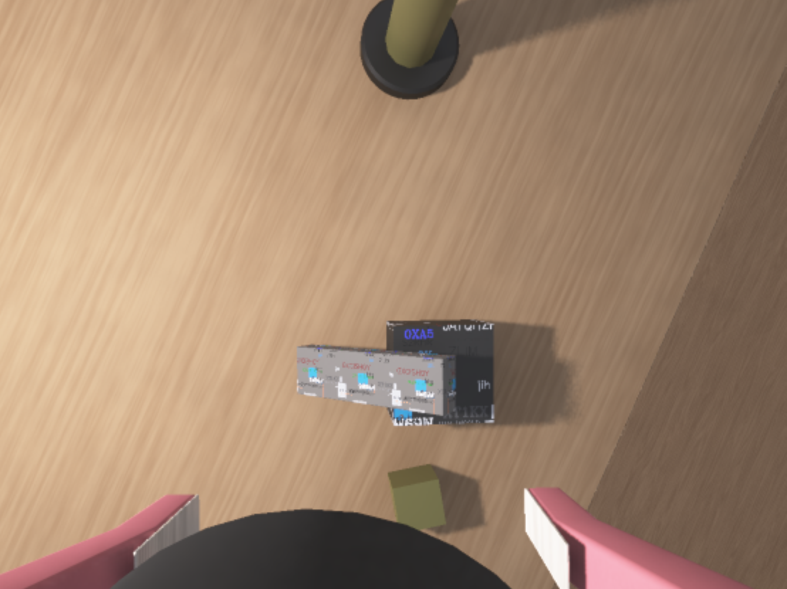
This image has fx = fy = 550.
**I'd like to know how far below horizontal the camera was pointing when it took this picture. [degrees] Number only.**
83

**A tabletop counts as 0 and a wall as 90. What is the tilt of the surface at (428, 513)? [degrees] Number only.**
0

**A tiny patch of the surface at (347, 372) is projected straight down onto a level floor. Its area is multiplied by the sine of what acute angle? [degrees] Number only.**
49

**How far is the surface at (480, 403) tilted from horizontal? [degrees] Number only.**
0

